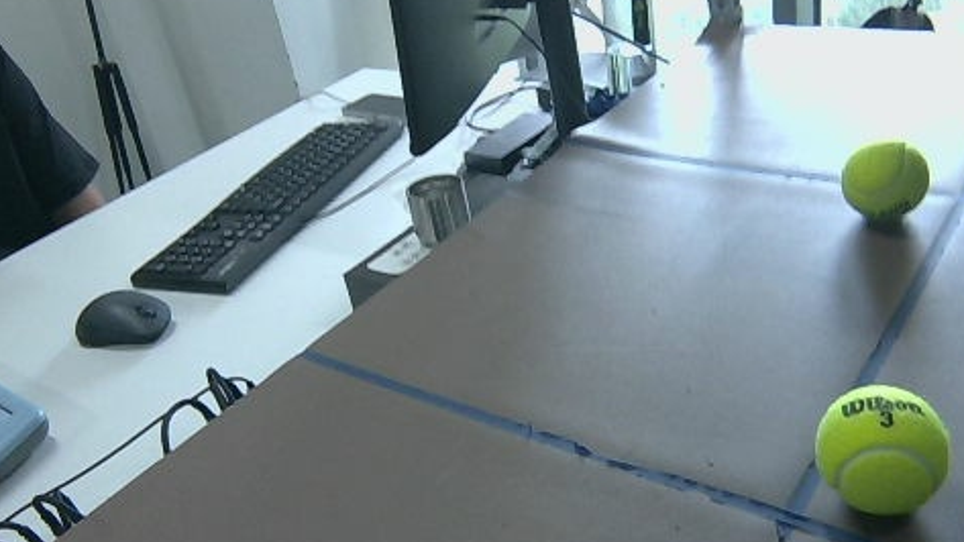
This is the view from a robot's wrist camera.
Measured across, the ball at (881, 439) comes to 7 cm.
